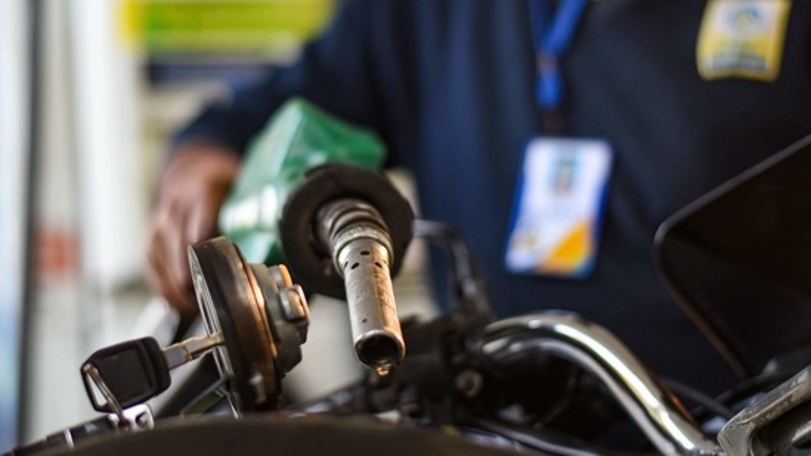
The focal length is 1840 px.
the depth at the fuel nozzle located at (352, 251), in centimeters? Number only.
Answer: 73.9
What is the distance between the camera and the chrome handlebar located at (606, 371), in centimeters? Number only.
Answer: 84.8
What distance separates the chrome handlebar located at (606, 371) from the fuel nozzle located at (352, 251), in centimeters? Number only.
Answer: 16.8
